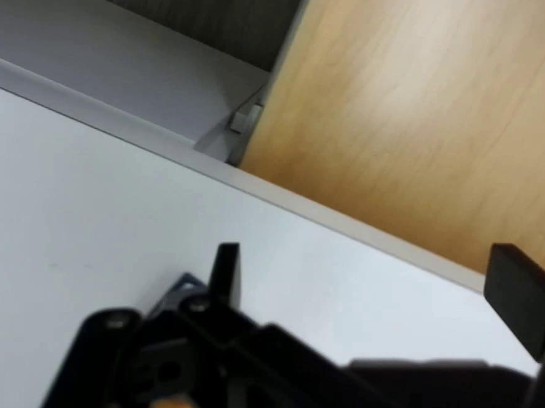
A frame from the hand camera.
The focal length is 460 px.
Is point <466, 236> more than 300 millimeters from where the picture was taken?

yes

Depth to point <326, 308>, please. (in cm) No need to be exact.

31 centimeters

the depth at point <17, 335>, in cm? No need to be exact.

33 centimeters

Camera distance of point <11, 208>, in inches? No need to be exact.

12 inches

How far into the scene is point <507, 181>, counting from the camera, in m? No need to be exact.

0.43 meters

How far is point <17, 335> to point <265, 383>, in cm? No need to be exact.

32 centimeters

